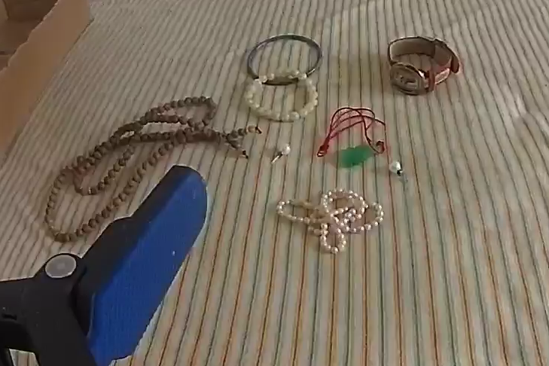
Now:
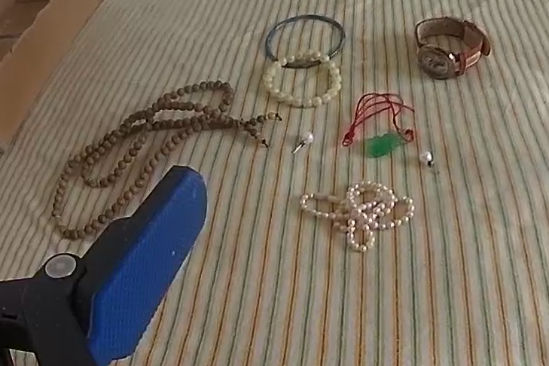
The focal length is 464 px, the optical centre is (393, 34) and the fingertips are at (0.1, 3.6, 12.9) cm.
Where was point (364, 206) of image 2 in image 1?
[337, 211]
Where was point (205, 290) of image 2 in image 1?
[189, 288]
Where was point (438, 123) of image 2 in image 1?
[408, 135]
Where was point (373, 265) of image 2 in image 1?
[344, 266]
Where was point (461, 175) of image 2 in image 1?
[428, 184]
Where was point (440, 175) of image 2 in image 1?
[408, 184]
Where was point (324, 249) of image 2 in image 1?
[298, 251]
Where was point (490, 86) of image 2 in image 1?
[458, 101]
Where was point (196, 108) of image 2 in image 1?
[182, 120]
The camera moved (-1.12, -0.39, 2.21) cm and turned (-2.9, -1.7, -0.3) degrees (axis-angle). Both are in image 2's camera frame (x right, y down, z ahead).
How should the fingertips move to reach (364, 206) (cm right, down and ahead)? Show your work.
Same point in image 1: (337, 211)
Lens distortion: too large to triangulate
Depth by eye: about 26.5 cm
Right of the camera: about -1.7 cm
Down from the camera: about 10.3 cm
From the fingertips = (right, down, depth) - fingertips = (-1.7, 10.3, 26.5) - (0.1, 3.6, 12.9) = (-1.8, 6.7, 13.6) cm
Between the fingers? no
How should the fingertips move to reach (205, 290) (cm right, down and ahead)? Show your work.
Same point in image 1: (189, 288)
Lens distortion: too large to triangulate
Depth by eye: about 21.8 cm
Right of the camera: about -10.6 cm
Down from the camera: about 14.4 cm
From the fingertips = (right, down, depth) - fingertips = (-10.6, 14.4, 21.8) - (0.1, 3.6, 12.9) = (-10.7, 10.8, 8.9) cm
Between the fingers? no
